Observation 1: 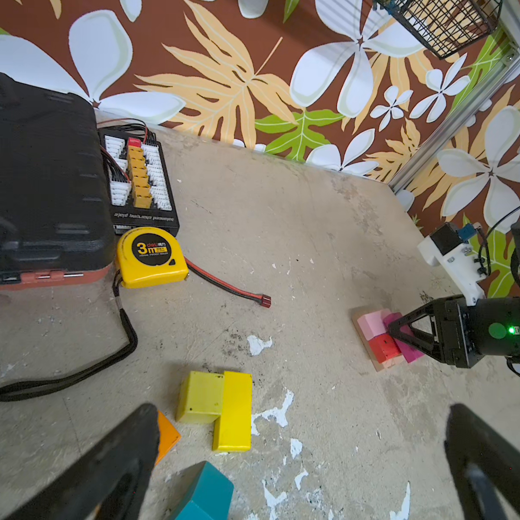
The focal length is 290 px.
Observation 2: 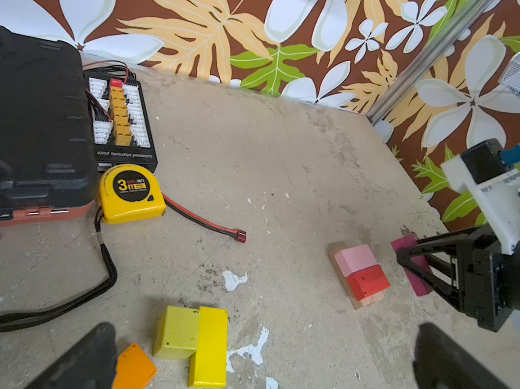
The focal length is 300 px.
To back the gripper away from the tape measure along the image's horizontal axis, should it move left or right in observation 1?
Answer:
Right.
